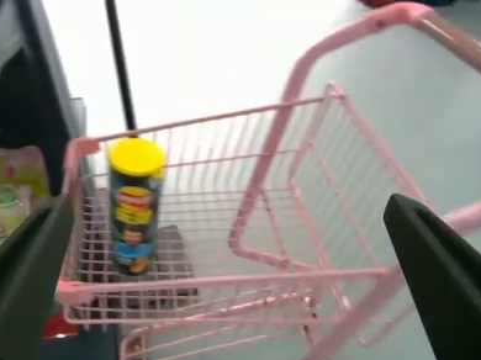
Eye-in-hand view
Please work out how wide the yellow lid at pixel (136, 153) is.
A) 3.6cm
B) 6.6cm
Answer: B
